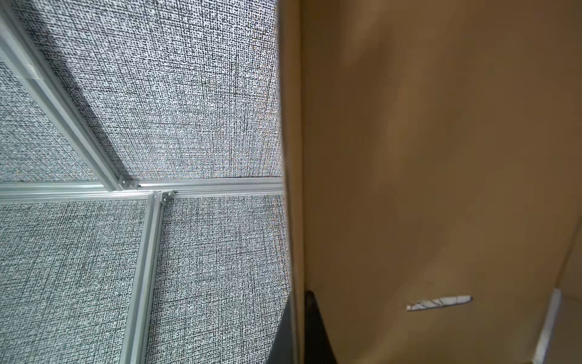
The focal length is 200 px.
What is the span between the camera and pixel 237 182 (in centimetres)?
63.9

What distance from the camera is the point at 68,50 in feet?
1.029

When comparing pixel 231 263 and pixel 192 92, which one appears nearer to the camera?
pixel 192 92

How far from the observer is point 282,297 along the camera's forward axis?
0.535 meters

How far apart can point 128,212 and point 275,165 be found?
1.353 ft

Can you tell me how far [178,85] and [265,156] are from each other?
0.266 meters

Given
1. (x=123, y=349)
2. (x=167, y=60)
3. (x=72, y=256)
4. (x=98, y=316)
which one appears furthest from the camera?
(x=72, y=256)

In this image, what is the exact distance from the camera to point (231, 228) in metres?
0.596

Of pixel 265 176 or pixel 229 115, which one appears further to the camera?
pixel 265 176

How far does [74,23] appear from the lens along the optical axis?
29.4 cm

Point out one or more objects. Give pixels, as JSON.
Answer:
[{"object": "upright cardboard panel", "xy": [425, 174]}]

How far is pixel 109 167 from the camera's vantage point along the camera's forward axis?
474mm

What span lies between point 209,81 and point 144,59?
10.4 cm

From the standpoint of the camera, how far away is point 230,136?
0.519m

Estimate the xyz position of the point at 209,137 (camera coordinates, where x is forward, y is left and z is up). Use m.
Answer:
(0.505, 0.224, 0.115)

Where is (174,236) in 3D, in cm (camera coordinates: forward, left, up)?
(54.3, 33.6, -12.3)

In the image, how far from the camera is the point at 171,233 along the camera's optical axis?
54.6 cm

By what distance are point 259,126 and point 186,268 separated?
1.254 feet
